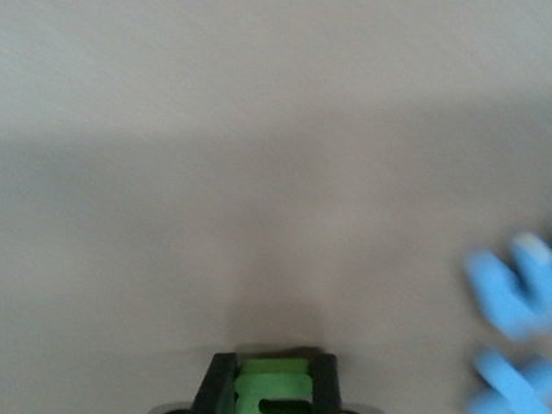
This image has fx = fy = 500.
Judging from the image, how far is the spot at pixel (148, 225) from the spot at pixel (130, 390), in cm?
approximately 5.8 cm
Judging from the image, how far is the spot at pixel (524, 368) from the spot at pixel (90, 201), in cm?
approximately 14.7 cm
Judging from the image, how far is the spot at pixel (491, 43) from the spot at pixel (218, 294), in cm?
approximately 11.0 cm
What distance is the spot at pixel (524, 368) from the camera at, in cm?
approximately 15.5 cm
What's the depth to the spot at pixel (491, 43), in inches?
approximately 5.4 in
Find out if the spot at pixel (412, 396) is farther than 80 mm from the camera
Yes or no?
yes
